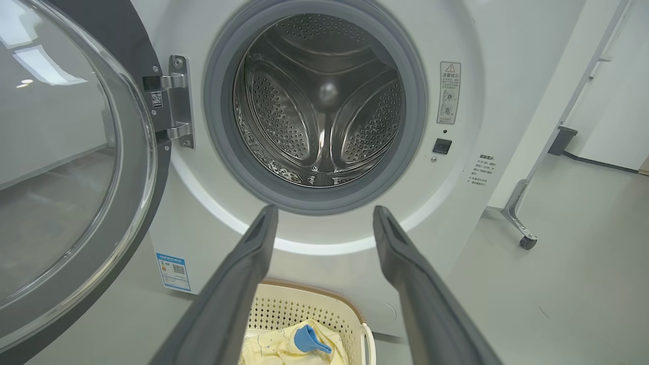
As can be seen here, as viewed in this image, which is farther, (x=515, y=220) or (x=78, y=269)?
(x=515, y=220)

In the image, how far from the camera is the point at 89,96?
0.776ft

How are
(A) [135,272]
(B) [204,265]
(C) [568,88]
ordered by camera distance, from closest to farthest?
(B) [204,265]
(A) [135,272]
(C) [568,88]

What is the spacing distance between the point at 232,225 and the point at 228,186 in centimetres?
7.3

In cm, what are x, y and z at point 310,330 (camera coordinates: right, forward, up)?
(-2.1, 41.4, -25.9)

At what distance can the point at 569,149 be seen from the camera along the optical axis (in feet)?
8.761

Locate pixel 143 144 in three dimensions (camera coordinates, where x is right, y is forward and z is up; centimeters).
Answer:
(-21.0, 28.9, 3.6)

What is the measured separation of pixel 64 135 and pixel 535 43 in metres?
0.505

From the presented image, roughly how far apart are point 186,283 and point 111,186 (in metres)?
0.344

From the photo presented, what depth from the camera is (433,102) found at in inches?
13.14

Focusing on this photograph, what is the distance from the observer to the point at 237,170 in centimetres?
41.1

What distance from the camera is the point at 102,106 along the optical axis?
9.78 inches

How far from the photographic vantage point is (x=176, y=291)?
0.579 meters

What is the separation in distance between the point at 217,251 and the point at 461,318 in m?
0.492

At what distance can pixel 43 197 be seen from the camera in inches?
8.75

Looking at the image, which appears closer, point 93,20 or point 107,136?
point 93,20

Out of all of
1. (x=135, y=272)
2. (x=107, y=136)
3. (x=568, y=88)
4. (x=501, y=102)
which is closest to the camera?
(x=107, y=136)

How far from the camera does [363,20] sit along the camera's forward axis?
0.976 ft

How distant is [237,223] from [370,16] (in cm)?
38.4

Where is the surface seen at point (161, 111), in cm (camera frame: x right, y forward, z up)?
(-21.6, 33.1, 8.6)

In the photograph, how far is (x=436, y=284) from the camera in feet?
0.222

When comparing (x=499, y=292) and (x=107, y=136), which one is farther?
(x=499, y=292)

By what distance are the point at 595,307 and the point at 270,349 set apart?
988 millimetres
